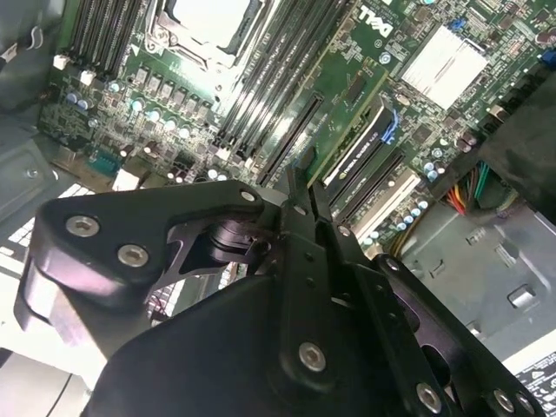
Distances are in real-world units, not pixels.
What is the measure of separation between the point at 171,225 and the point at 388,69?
0.22m

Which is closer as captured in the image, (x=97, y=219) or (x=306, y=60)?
(x=97, y=219)

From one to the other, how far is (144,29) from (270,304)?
0.24 metres

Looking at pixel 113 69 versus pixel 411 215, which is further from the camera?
pixel 411 215

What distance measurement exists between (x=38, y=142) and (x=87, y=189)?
0.06 metres

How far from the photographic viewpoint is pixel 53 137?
11.56 inches

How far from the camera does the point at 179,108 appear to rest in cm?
27.3

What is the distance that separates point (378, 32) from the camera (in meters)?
0.24

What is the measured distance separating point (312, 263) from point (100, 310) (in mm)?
52

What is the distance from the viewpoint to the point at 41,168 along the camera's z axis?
0.813 ft

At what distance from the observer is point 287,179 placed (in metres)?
0.16

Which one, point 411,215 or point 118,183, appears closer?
point 118,183

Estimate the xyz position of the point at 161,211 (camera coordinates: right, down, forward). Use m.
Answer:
(-0.030, 0.001, 0.090)

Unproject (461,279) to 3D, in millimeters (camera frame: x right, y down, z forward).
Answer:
(131, 52, 243)

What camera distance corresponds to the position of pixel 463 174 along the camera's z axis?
26.4 cm

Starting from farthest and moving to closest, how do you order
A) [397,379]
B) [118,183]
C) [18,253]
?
[118,183] → [18,253] → [397,379]

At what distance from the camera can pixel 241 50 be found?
246mm

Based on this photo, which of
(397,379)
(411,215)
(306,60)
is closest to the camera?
(397,379)

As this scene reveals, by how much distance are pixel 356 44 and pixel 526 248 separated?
0.570ft

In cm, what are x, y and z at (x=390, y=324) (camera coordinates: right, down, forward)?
(2.8, 2.9, 8.4)

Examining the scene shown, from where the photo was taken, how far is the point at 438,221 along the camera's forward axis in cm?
29.2

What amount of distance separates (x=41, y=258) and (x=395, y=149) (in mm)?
262

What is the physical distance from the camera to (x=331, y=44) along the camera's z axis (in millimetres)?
244
